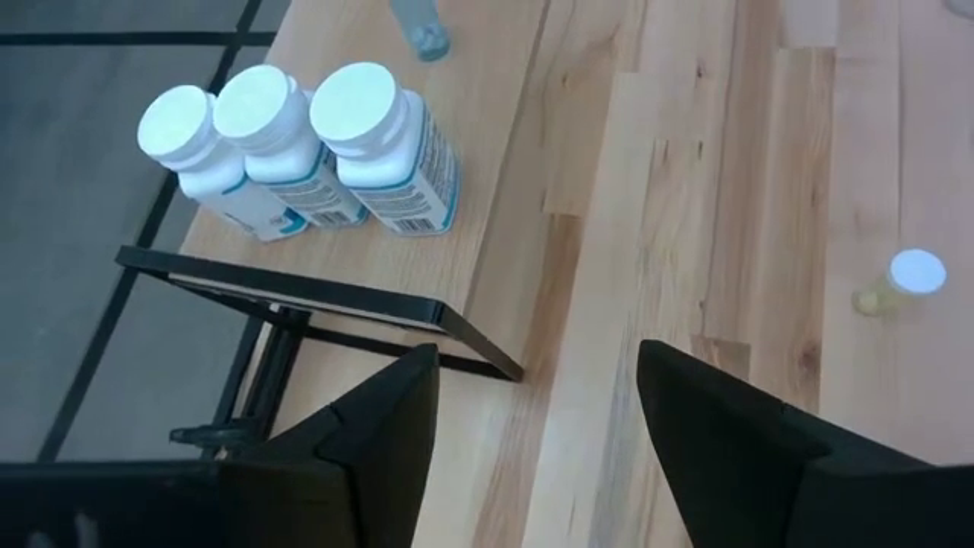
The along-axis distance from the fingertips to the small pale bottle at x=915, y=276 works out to seventeen centimetres.
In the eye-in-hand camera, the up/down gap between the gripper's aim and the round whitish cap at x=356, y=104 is five centimetres up.
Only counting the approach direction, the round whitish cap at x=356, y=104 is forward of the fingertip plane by twelve centimetres.
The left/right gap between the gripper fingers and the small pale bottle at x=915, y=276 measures twenty-three centimetres right.
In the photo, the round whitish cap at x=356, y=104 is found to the left of the gripper.
